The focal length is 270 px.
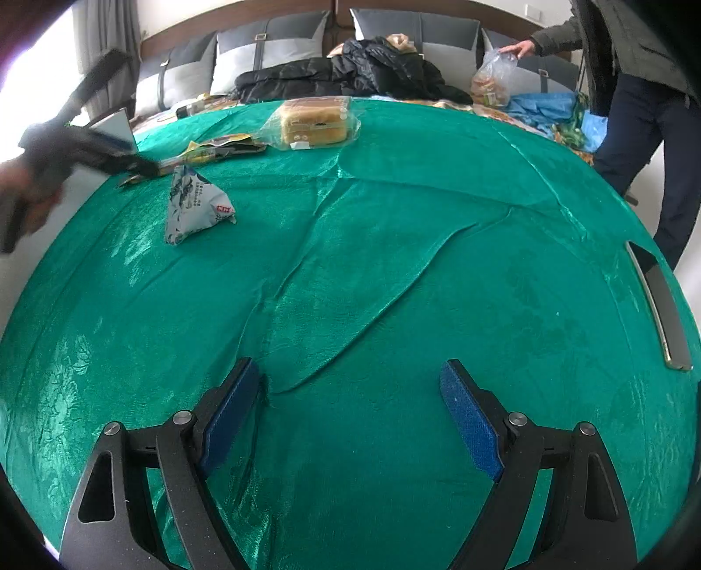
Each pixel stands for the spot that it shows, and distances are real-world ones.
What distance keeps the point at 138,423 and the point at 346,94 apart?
95.0 cm

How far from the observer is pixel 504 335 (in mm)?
129

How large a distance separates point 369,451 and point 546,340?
4.57 inches

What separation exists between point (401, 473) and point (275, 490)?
52mm

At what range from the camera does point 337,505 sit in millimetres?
81

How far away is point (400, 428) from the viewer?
102mm

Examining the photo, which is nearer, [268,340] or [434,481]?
[434,481]

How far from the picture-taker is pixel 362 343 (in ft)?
0.42

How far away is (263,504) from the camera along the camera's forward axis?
79mm

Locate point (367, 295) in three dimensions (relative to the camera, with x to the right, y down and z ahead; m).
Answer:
(0.009, 0.006, 0.145)

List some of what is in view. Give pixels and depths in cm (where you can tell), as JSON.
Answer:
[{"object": "yellow packet", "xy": [223, 147], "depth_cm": 25.5}, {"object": "triangular packet", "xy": [197, 206], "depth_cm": 16.7}, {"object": "person", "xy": [636, 110]}, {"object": "phone", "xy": [662, 307]}, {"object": "bread", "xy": [313, 123], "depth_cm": 24.1}, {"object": "plastic bag", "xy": [493, 81], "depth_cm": 78.3}]

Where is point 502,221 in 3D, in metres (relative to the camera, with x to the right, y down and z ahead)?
(0.122, -0.052, 0.190)

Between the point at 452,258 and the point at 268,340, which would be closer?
the point at 268,340

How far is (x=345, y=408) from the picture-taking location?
108mm

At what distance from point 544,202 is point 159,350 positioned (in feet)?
1.13

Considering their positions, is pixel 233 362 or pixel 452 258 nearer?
pixel 233 362

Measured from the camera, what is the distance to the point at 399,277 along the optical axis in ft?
0.50

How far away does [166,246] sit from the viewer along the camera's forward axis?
173mm
